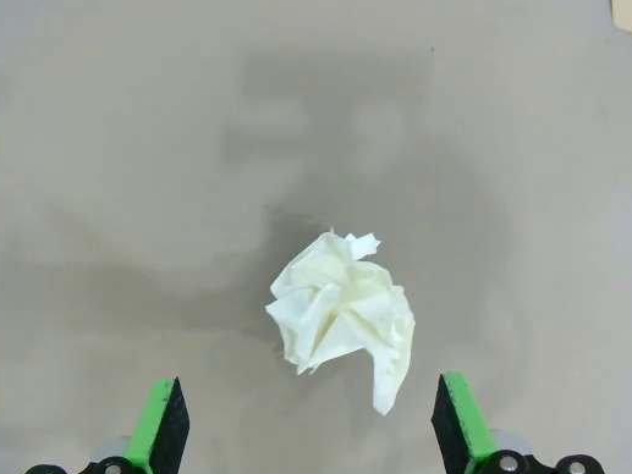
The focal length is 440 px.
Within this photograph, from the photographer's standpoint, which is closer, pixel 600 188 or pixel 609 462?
pixel 600 188

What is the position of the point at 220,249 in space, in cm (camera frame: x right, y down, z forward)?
(-4.2, 0.5, 19.3)

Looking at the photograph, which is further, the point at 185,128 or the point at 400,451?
the point at 400,451

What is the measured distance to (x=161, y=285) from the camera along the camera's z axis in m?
0.195

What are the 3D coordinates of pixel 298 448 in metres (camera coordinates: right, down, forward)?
(-0.009, 0.110, 0.213)

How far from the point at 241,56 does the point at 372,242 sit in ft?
0.315

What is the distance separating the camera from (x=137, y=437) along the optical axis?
9.6 centimetres

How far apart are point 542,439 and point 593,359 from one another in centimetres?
5.6

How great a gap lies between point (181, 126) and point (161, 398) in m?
0.117

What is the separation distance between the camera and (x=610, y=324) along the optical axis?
0.676 feet

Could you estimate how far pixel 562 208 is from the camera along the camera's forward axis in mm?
193

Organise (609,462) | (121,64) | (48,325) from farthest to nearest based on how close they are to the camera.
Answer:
(609,462)
(48,325)
(121,64)

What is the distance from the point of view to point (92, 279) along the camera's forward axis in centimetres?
19.3

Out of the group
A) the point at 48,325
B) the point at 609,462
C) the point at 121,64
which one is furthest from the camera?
the point at 609,462

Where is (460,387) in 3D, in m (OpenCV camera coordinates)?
(0.042, 0.043, 0.119)

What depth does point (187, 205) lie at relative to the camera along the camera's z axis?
0.619 feet

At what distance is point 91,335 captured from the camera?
199 mm

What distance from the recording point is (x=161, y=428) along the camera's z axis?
0.337ft

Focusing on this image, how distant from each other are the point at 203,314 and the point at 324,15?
14.4cm

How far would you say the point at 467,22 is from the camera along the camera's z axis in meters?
0.177

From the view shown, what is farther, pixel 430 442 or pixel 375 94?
pixel 430 442

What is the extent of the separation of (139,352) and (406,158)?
15.5 cm
